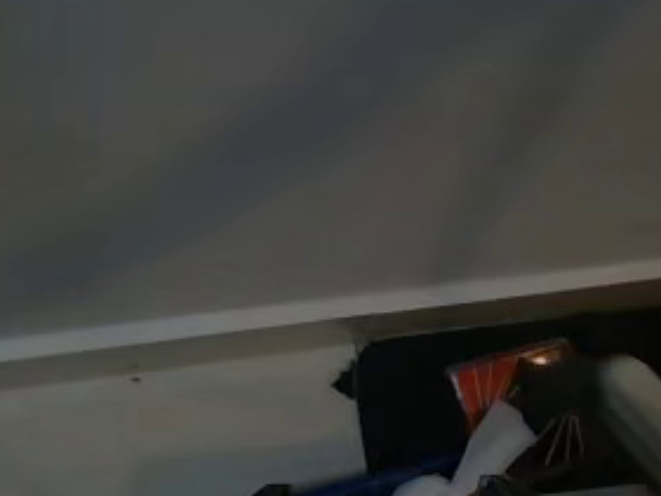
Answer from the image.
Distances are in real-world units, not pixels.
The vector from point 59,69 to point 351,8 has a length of eleven centimetres.
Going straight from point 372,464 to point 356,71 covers thirty-eight centimetres.
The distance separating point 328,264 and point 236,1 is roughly twenty-seven centimetres.
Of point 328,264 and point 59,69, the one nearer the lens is point 59,69.
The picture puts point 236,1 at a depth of thirty-three centimetres.
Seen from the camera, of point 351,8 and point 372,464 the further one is point 372,464.
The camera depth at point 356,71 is thirty-nine centimetres.
